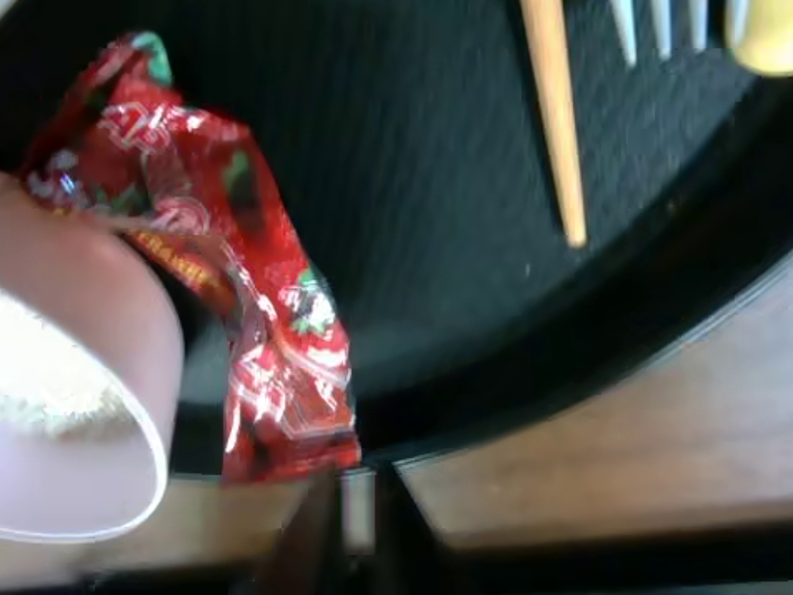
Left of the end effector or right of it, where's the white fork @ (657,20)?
right
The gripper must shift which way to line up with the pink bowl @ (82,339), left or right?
left
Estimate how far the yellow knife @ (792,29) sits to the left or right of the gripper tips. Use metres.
0.075 right
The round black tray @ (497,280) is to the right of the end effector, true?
Yes
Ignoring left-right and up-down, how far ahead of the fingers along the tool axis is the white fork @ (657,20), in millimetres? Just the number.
43
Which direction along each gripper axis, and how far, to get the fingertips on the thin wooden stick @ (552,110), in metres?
0.041 right / 0.057 up / 0.049 forward
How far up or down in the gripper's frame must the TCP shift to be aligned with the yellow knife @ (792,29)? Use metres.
0.073 up
